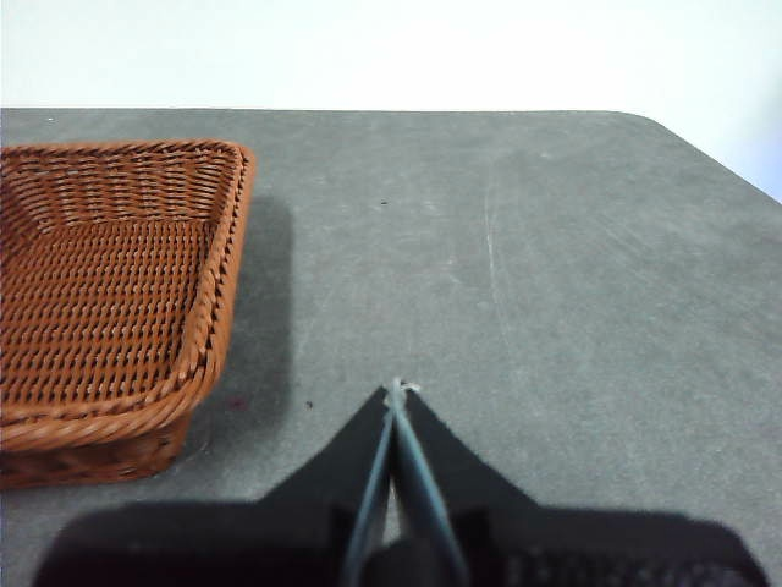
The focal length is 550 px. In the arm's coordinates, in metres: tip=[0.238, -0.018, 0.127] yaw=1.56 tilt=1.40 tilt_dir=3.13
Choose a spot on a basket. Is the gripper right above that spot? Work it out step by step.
Basket: pixel (124, 232)
Going straight down, the gripper lands: below the image
Error right in the image ≈ -0.198 m
Error up in the image ≈ 0.278 m
Image right, in the arm's axes = (cos(yaw), sin(yaw)) = (cos(1.56), sin(1.56)) = (0.011, 1.000)
Image up, in the arm's axes = (-sin(yaw), cos(yaw)) = (-1.000, 0.011)
Move = error right × image right + error up × image up = -0.198 × (0.011, 1.000) + 0.278 × (-1.000, 0.011) = (-0.280, -0.195) m
Goal = tip + move = (0.238, -0.018) + (-0.280, -0.195) = (-0.042, -0.213) m
Length of the move = √((-0.280)² + (-0.195)²) = 0.341 m
Lined up (within 0.02 m)? 0.341 ≥ 0.02, so no
